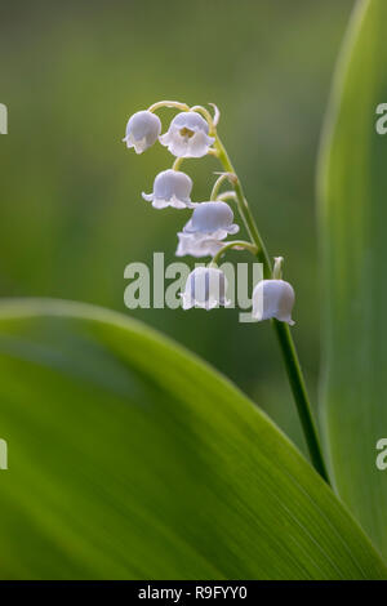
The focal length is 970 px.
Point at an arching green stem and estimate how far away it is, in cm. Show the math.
Location: (279, 326)
Opposite edges: (217, 136), (328, 481)
Span in the image = √((328 - 217)² + (481 - 136)²) = 362 px
Physical span ≈ 5.8 cm
Distance from the camera = focal length × physical span / span in the image = 970 × 5.8 / 362 = 15.5 cm
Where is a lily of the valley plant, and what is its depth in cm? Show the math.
Location: (217, 232)
Opposite edges: (155, 103), (325, 477)
Span in the image = √((325 - 155)² + (477 - 103)²) = 411 px
Physical span ≈ 6.7 cm
Distance from the camera = focal length × physical span / span in the image = 970 × 6.7 / 411 = 15.8 cm
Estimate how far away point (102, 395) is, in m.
0.147
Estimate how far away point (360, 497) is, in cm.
17.8
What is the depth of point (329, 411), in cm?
18.4
